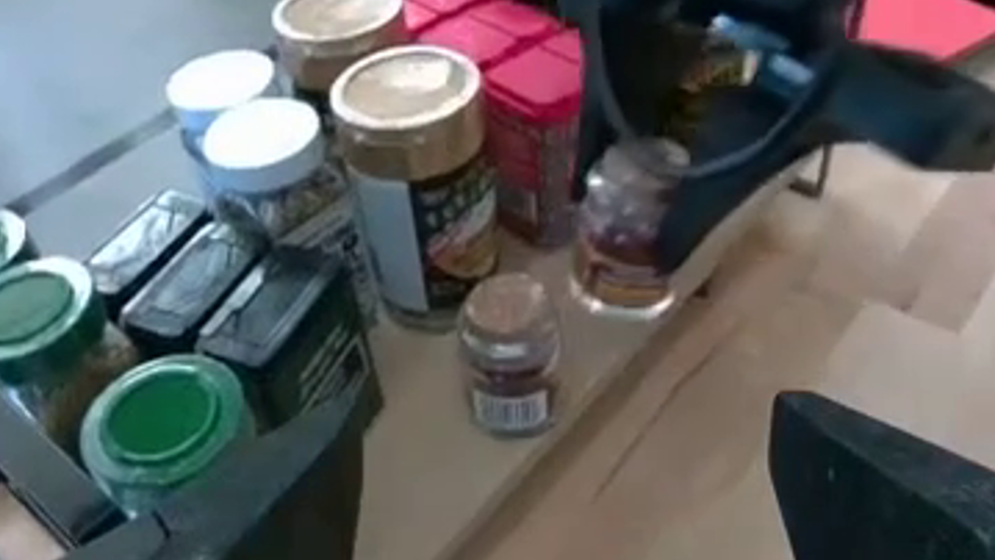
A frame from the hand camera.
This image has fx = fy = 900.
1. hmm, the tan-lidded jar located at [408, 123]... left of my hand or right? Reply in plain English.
To grasp the tan-lidded jar located at [408, 123], the jaws have to slide left.
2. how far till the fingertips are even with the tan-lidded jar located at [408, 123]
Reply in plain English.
The forward offset of the tan-lidded jar located at [408, 123] from the gripper's fingertips along the tool axis is 22.7 centimeters.
